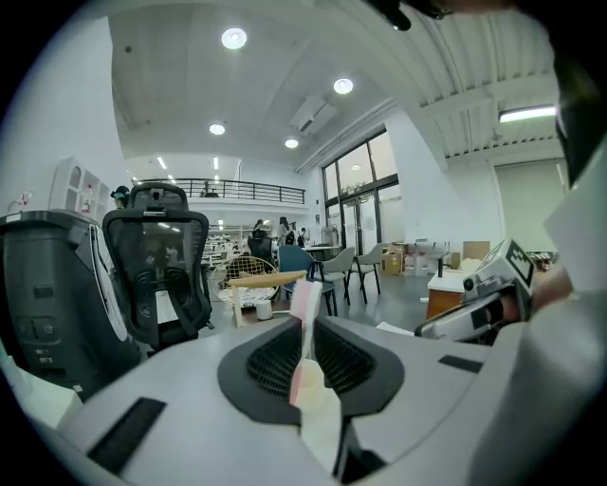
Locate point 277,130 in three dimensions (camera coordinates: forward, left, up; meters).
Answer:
(4.798, 1.116, 4.593)

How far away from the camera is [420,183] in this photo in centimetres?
286.7

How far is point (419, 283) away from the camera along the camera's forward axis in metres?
2.208

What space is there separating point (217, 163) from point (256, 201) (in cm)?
250.8

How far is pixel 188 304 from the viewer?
0.637 m

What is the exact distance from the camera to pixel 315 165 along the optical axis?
6.024 metres

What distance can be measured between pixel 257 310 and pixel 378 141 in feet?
18.808

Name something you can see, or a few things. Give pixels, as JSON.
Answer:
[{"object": "slim pink-and-white plastic toothbrush", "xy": [304, 319]}]

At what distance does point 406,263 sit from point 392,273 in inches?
16.24

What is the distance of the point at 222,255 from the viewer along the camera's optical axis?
17.146ft

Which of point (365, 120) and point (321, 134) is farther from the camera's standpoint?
point (321, 134)

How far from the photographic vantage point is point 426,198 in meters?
2.803

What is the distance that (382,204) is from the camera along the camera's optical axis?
415.5 cm

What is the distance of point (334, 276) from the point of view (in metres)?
1.628

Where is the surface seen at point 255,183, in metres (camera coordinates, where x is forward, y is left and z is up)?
(5.685, 2.126, 2.631)

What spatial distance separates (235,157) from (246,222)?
2835 mm

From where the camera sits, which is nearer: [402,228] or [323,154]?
[402,228]

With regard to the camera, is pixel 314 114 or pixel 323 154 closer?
pixel 314 114
